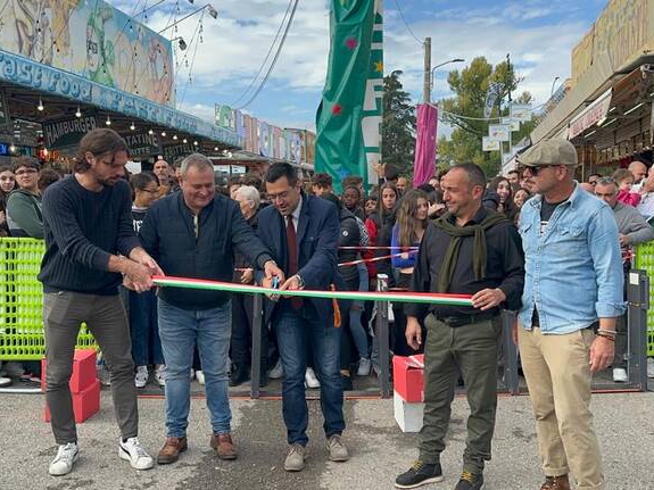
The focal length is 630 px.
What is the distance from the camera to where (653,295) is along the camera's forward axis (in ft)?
19.8

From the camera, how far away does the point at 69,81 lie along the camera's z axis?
1112cm

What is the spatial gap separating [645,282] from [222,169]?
83.0 feet

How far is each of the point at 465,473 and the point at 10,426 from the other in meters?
3.42

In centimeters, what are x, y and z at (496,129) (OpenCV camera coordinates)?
(906, -620, 3367)

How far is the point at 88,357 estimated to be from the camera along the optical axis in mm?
4945

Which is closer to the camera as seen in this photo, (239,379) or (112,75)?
(239,379)

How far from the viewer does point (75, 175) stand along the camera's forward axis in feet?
12.9

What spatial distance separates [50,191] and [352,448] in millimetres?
2619

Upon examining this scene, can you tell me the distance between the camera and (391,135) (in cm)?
5812

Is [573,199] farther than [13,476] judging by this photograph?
No

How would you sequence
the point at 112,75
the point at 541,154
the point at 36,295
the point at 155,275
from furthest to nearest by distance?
the point at 112,75 > the point at 36,295 > the point at 155,275 > the point at 541,154

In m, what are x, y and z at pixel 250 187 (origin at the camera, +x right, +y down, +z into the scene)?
(-0.75, -0.57, 6.18)

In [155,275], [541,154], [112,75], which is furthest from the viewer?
[112,75]

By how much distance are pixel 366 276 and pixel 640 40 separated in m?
7.71

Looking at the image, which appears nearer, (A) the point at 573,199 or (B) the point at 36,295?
(A) the point at 573,199

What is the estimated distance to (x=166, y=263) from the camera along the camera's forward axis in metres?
4.11

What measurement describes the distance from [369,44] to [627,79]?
17.0 ft

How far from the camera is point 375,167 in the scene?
6612mm

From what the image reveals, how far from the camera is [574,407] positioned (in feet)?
10.6

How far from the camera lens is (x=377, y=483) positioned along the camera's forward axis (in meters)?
3.86

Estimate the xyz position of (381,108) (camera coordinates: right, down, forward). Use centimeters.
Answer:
(56, -139, 641)

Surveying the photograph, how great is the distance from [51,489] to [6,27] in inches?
465
